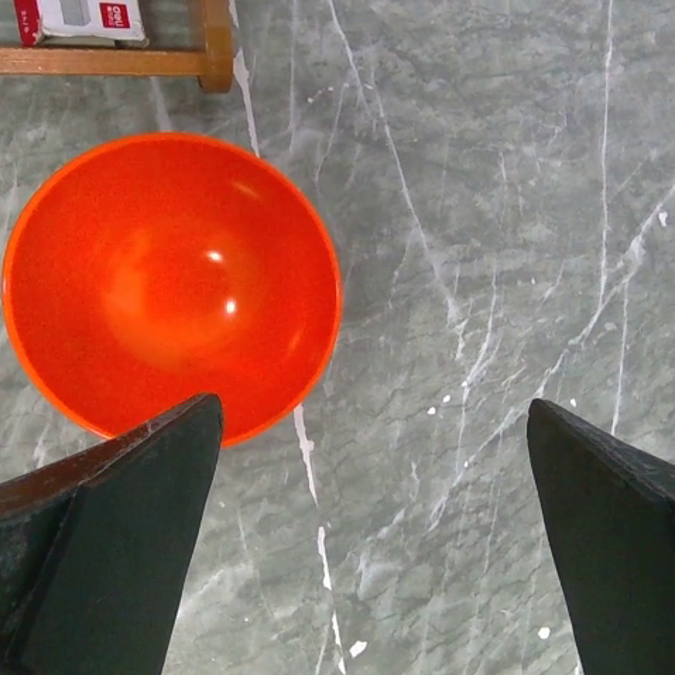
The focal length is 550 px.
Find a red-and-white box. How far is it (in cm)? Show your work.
Pixel: (76, 21)
Opposite edges: (19, 23), (141, 23)
Size in pixels = 141 − 19 = 122 px
Physical size ≈ 4.5 cm
Depth = focal length × physical size ÷ size in pixels = 550 × 4.5 ÷ 122 = 20.3 cm
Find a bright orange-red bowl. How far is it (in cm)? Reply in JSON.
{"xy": [171, 269], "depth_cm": 22.1}
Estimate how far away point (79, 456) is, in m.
0.100
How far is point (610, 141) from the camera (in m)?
0.344
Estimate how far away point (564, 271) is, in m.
0.325
